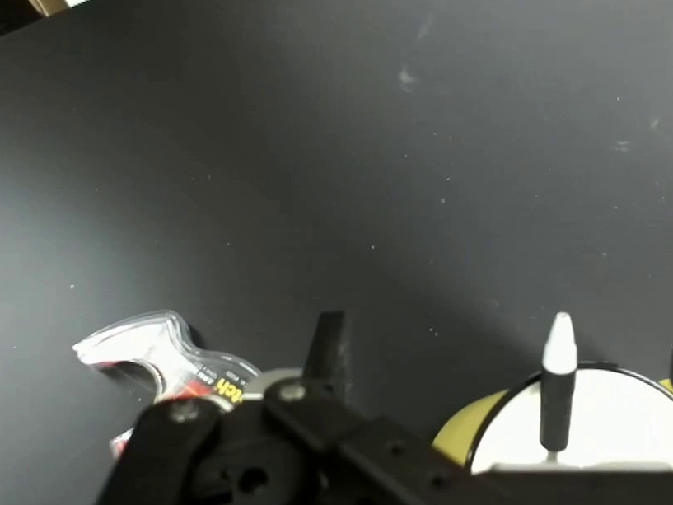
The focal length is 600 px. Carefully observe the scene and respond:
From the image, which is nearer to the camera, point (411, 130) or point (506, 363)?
point (506, 363)

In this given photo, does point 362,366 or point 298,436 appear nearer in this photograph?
point 298,436

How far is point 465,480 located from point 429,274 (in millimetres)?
214

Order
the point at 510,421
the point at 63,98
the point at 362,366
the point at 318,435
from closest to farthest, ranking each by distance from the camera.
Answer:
1. the point at 318,435
2. the point at 510,421
3. the point at 362,366
4. the point at 63,98

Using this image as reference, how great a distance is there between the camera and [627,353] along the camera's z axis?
0.959 ft

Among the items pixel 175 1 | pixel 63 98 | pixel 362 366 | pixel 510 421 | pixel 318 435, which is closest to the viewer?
pixel 318 435

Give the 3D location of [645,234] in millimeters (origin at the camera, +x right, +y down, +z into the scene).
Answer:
(168, -10, 314)

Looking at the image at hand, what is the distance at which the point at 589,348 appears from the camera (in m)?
0.291

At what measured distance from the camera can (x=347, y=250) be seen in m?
0.294

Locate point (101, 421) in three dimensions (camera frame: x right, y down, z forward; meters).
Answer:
(-0.096, 0.070, 0.262)

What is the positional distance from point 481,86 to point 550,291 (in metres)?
0.120

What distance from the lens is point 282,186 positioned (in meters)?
0.301

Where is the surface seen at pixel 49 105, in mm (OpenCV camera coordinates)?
(-134, -69, 302)

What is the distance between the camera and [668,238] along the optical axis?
1.030 ft

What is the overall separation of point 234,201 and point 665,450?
210 millimetres

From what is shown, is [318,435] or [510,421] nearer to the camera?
[318,435]

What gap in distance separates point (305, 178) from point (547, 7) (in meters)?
0.186

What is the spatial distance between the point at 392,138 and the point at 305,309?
10.1cm

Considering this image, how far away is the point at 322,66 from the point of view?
324 millimetres

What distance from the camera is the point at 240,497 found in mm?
115

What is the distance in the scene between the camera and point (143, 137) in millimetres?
302

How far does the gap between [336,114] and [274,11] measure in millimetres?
68

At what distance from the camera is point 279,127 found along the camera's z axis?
31.1 centimetres
